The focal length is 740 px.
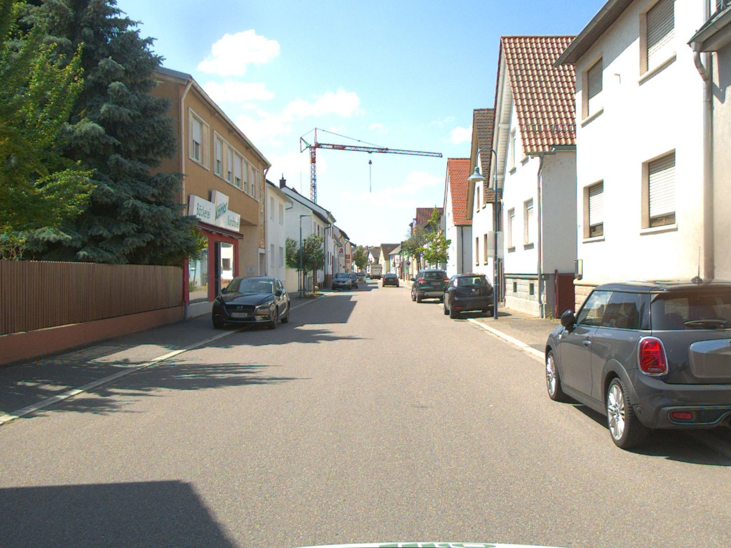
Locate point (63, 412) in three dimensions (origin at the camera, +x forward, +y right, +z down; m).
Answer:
(8.63, -3.46, 1.52)

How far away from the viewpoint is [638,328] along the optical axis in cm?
640

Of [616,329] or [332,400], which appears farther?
[332,400]

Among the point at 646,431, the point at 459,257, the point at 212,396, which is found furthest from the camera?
the point at 459,257

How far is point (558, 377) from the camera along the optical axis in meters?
8.80

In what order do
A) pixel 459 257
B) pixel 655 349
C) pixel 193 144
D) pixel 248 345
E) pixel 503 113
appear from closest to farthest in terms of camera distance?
pixel 655 349 < pixel 248 345 < pixel 193 144 < pixel 503 113 < pixel 459 257

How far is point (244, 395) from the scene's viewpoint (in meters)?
9.39

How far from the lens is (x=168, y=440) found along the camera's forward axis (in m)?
6.93

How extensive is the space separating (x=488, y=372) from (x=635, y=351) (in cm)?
498

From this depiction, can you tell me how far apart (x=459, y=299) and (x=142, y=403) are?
17.5m

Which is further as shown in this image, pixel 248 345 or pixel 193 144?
pixel 193 144

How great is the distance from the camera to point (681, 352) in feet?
19.8

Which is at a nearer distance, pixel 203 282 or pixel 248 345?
pixel 248 345

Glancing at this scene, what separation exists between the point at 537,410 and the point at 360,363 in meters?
4.65

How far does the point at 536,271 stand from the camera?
2427 cm

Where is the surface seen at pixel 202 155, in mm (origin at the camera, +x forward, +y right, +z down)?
(27720, -6044, -4181)

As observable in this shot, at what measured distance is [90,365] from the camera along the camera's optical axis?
12731 mm

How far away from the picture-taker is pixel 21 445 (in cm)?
696

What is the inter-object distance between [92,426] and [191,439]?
4.92 ft

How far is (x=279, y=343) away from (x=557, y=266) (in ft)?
34.8

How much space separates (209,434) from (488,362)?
6611 millimetres

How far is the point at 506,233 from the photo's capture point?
30138 millimetres

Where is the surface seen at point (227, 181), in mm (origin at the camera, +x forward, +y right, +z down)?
(31782, -5878, -3776)
